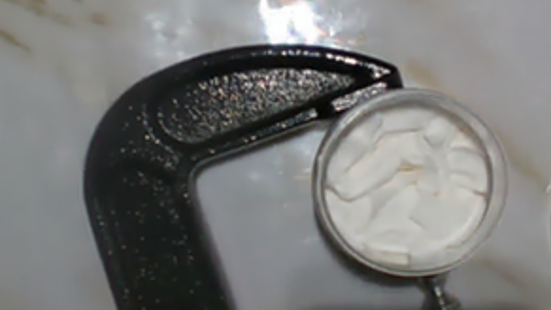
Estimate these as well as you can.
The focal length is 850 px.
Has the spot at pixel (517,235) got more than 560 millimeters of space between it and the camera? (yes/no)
No
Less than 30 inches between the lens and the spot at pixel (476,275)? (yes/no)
Yes
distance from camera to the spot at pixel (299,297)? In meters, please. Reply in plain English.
The camera is separated from the spot at pixel (299,297) by 0.359 meters.
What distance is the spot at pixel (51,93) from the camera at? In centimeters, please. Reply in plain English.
The range from the camera to the spot at pixel (51,93) is 36.2 centimeters.
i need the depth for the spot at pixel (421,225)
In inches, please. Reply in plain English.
In camera coordinates, the spot at pixel (421,225) has a depth of 11.9 inches.
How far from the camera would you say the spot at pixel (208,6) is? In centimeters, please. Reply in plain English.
The spot at pixel (208,6) lies at roughly 36.0 centimeters from the camera.
